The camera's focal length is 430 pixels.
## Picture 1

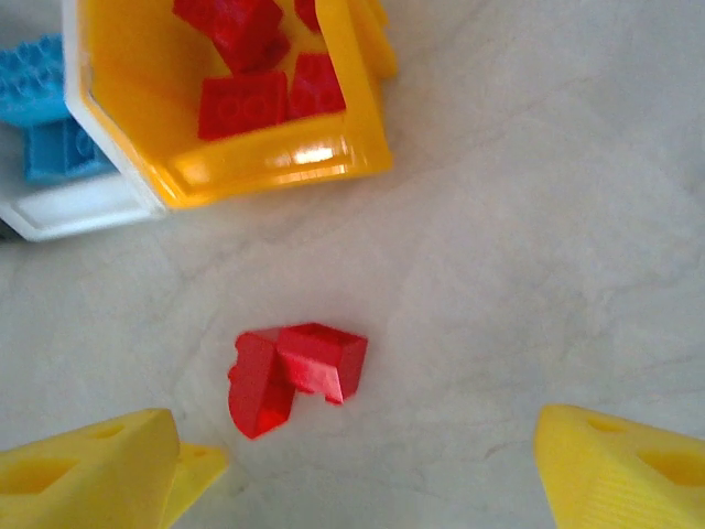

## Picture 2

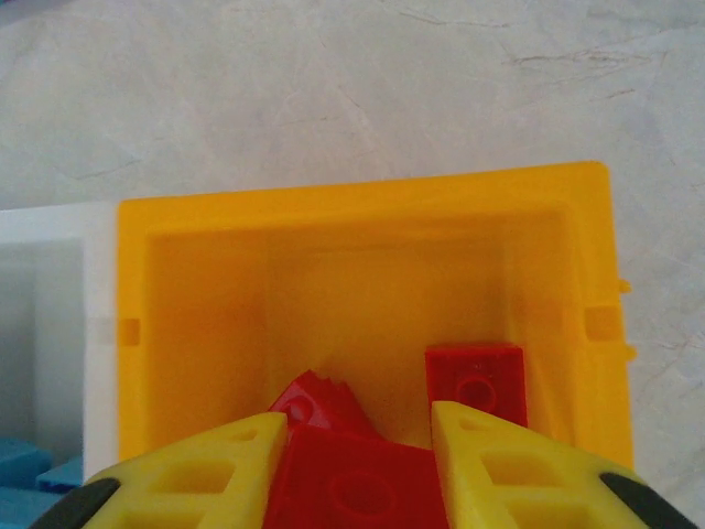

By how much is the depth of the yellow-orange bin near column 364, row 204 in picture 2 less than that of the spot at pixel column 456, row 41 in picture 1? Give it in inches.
3.8 in
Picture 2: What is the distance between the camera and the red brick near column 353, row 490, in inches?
about 3.0 in
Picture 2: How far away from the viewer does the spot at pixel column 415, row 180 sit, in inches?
about 4.0 in
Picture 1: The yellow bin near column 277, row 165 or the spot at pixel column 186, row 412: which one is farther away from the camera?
the spot at pixel column 186, row 412
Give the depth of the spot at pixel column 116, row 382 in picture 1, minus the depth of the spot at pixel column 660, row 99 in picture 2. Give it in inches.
4.7 in
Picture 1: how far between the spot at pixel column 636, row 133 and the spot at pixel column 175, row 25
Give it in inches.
about 8.8 in
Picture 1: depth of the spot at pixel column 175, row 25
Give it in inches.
about 8.9 in
